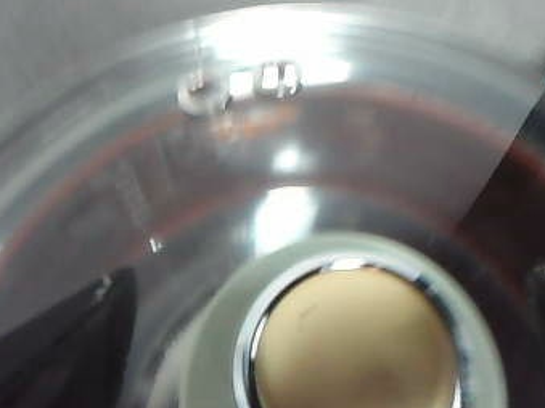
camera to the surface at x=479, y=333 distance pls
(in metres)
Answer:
0.171
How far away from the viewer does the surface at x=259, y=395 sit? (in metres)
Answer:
0.144
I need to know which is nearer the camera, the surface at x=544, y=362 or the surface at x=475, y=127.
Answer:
surface at x=544, y=362
